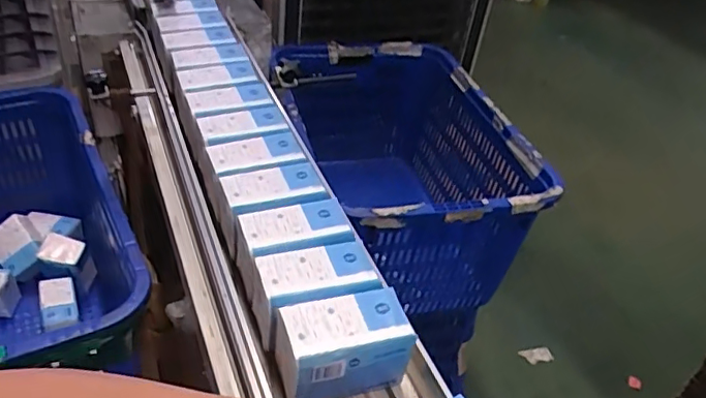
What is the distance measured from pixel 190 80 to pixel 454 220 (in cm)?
52.4

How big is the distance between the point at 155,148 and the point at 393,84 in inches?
37.92

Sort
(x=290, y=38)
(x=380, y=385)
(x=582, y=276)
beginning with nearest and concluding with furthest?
1. (x=380, y=385)
2. (x=290, y=38)
3. (x=582, y=276)

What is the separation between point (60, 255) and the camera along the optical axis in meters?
1.164

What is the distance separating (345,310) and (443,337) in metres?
0.976

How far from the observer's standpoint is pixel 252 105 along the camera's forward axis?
0.821 m

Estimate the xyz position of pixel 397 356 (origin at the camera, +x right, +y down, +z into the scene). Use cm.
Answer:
(4.2, 14.8, 55.0)

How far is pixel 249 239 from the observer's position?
61.6 centimetres

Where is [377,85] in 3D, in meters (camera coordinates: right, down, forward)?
(0.069, -0.326, 1.679)

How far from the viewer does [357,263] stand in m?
0.611

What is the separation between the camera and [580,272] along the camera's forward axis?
6.603ft

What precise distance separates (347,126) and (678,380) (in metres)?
1.153

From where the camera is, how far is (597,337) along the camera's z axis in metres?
1.852

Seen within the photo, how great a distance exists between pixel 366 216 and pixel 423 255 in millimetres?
206

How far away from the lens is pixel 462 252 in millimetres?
1174

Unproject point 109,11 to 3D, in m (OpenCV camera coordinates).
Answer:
(-0.548, -0.421, 1.282)

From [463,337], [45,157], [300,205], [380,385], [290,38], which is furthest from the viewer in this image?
[290,38]

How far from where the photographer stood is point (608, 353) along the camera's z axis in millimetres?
1803

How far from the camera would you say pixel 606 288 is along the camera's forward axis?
6.357 feet

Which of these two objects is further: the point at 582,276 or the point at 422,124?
the point at 582,276

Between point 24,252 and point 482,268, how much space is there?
97.8cm

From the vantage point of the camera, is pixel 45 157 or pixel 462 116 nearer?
pixel 45 157

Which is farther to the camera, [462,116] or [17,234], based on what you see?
[462,116]
